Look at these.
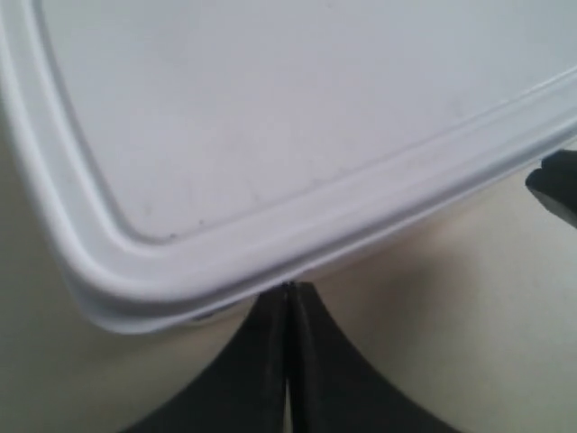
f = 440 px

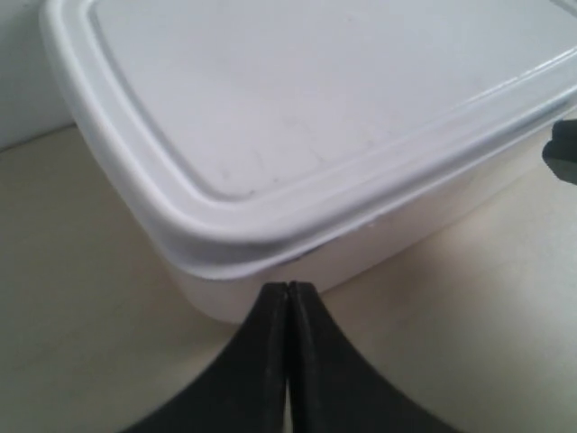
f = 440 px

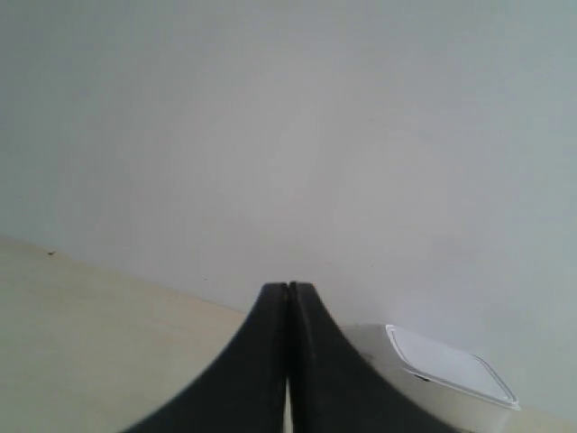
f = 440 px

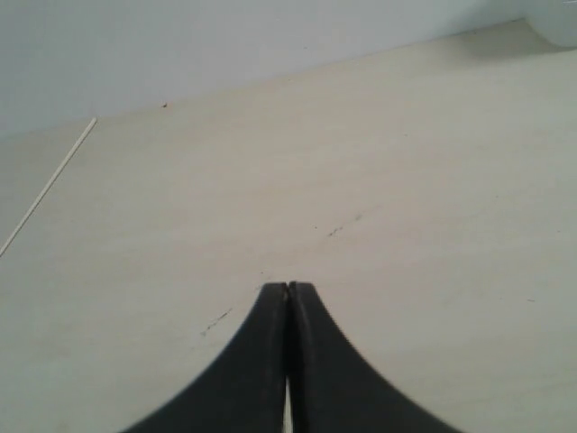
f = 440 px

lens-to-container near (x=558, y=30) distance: 51 centimetres
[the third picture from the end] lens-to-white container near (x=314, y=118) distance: 12 centimetres
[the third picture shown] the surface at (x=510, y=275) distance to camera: 69 centimetres
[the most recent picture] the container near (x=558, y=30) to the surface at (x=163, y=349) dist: 53 centimetres
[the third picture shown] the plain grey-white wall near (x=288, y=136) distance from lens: 63 centimetres
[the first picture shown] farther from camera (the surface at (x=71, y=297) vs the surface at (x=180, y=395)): the surface at (x=71, y=297)
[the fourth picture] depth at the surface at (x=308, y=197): 42 centimetres
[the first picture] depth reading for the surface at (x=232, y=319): 15 centimetres
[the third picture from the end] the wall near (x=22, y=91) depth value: 18 centimetres
